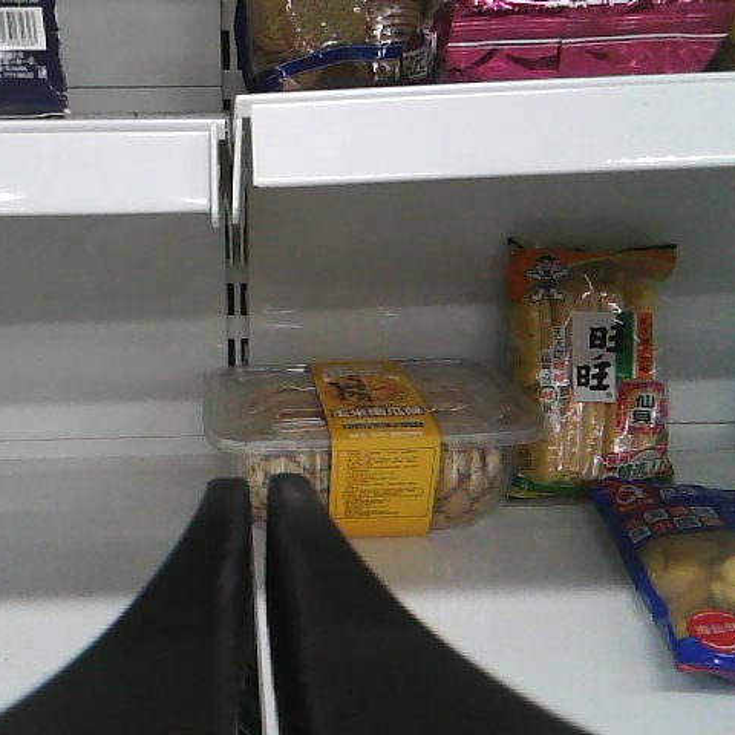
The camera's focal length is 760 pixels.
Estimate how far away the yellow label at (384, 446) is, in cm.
50.4
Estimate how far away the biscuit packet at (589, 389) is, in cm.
59.3
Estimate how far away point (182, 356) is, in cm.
65.7
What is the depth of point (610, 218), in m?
0.62
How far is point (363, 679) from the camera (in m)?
0.07
